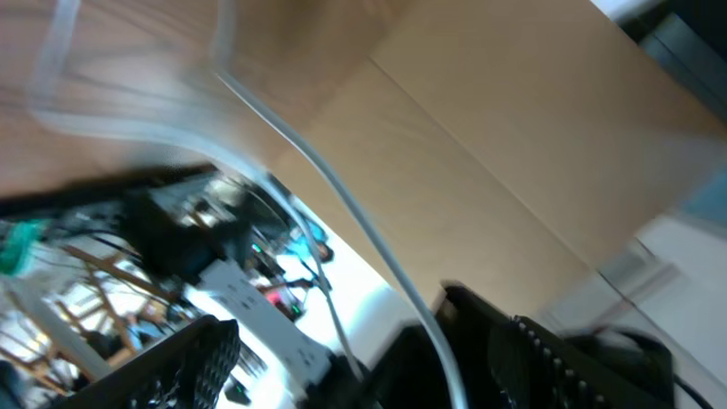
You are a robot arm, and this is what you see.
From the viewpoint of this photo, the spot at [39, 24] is 25.6 centimetres away.
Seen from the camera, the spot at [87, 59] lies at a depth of 30.6 centimetres.
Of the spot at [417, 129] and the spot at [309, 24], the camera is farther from the spot at [417, 129].
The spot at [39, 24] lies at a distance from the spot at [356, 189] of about 74.4 centimetres.
